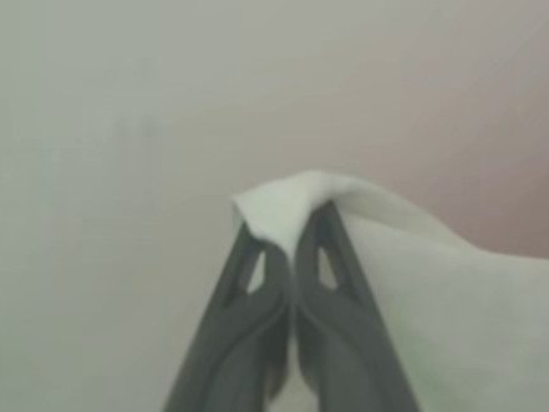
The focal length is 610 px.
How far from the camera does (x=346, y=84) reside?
1.013 feet

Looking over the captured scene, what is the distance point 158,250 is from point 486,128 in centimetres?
19.7

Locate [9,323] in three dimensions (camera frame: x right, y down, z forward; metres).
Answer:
(-0.136, 0.059, 0.326)

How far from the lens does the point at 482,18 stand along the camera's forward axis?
1.021 feet

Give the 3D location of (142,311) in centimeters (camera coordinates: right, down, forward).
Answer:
(-7.2, 5.7, 34.5)

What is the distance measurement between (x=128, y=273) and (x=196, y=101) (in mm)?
101

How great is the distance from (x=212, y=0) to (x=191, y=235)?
0.123 metres

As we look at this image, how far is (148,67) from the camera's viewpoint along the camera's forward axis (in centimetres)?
28.0

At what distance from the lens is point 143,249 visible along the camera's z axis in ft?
1.068

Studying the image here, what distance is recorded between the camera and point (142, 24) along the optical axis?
0.270m

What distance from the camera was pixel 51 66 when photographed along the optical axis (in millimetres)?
268

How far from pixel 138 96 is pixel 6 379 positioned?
17.5 cm

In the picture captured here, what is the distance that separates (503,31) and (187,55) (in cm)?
17.0

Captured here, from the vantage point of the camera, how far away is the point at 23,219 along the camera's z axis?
301 mm

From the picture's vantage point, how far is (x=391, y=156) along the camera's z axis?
0.338 meters

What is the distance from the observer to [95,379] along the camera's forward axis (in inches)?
14.15

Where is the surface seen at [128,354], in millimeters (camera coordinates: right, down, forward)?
(-82, 83, 357)
